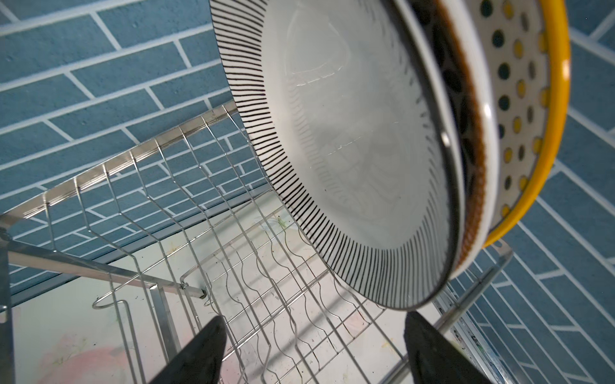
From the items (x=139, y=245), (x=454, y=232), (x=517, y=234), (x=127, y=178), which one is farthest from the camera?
(x=139, y=245)

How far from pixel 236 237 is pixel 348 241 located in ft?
1.246

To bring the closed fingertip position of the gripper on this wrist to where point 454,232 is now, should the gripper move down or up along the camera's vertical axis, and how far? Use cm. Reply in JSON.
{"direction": "up", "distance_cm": 4.1}

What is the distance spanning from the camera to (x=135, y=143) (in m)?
0.348

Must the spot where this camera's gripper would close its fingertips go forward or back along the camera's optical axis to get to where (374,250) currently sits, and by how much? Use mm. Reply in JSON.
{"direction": "forward", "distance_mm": 66}

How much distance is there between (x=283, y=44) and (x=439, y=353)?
17.1 cm

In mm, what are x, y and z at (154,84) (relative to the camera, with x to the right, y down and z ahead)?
(-214, -147, 297)

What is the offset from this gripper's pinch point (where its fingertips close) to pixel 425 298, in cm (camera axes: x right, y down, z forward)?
(5.0, -1.0, -0.1)

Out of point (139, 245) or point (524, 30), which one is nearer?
point (524, 30)

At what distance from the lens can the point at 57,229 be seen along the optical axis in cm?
42.5

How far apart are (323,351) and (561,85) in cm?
45.7

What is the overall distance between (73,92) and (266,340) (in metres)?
0.452

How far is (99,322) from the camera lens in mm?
437

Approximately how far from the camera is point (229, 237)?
511mm

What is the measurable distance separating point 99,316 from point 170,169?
324 millimetres

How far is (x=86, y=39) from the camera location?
0.783ft

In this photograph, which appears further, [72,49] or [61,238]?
[61,238]

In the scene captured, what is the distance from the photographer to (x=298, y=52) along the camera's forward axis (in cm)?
14.1

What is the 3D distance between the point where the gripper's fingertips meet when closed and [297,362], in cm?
38.3

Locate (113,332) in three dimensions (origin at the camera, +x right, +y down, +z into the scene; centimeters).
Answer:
(-39.2, 24.8, 42.9)

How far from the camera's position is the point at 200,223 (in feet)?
1.729

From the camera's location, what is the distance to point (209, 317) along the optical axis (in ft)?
1.429

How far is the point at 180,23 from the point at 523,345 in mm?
662

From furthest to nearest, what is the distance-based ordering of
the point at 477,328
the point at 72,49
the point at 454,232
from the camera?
the point at 477,328 → the point at 72,49 → the point at 454,232

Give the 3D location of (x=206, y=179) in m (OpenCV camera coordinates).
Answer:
(-0.227, -0.039, 0.473)

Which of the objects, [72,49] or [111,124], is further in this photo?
[111,124]

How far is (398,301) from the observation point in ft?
0.388
